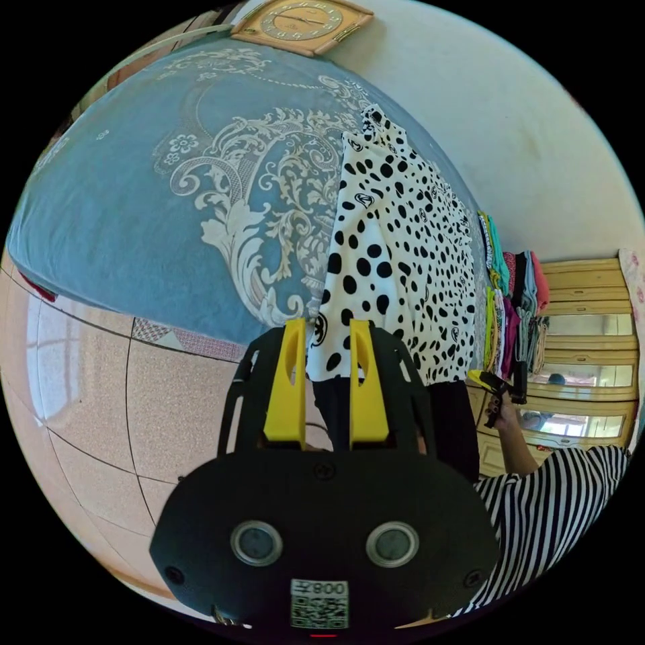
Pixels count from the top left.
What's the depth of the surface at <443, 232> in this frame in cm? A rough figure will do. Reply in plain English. Roughly 51cm.
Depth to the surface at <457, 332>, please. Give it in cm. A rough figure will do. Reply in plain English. I'd estimate 47cm.
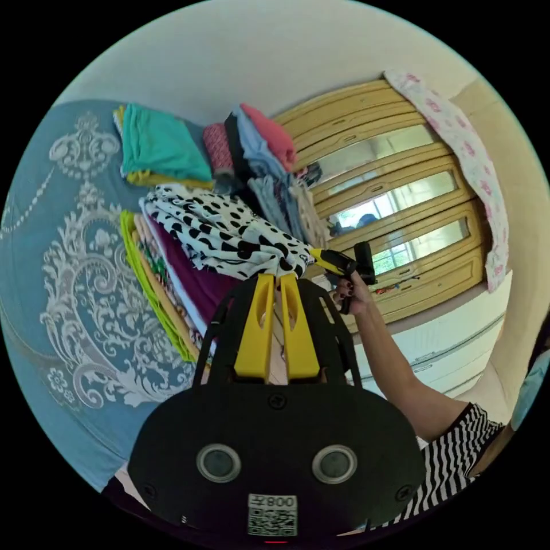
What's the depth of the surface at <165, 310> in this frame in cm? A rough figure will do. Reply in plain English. Roughly 15cm.
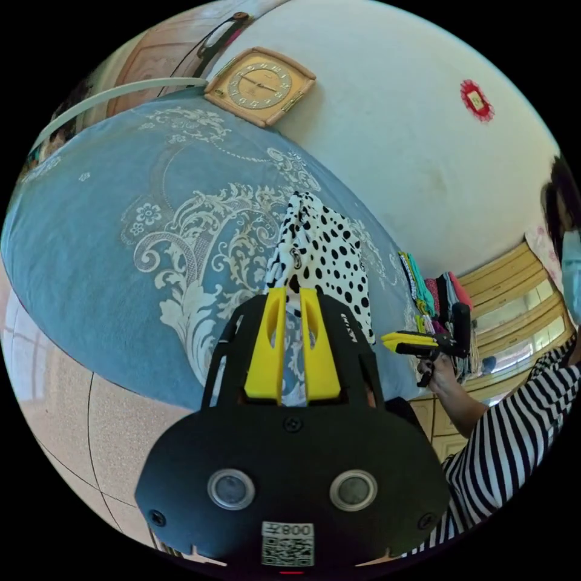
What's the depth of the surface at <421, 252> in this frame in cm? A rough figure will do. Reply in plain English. Roughly 138cm.
